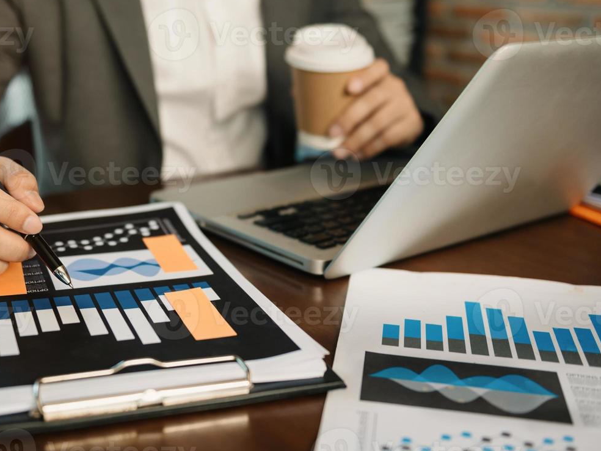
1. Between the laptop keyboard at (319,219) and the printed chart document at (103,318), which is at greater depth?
laptop keyboard
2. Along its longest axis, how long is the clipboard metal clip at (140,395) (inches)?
4.5
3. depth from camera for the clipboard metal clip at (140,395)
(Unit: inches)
23.6
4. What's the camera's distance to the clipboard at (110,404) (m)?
0.595
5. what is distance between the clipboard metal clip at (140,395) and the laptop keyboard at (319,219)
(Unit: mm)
292
